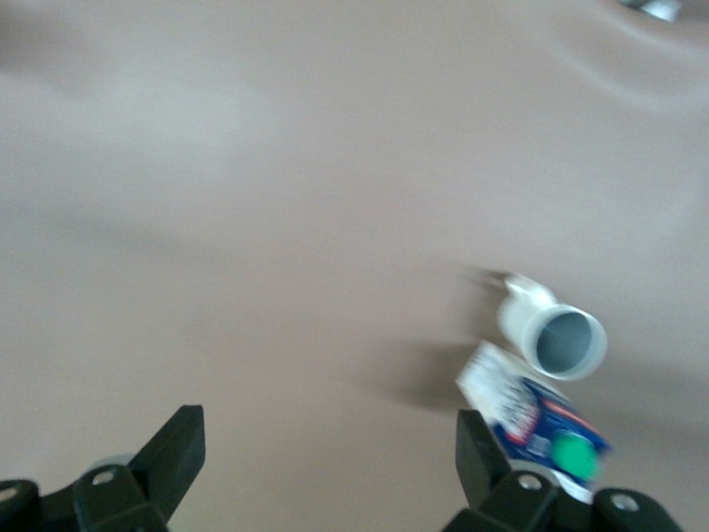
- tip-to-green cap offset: 21.0 centimeters right, 12.8 centimeters down, 22.0 centimeters forward
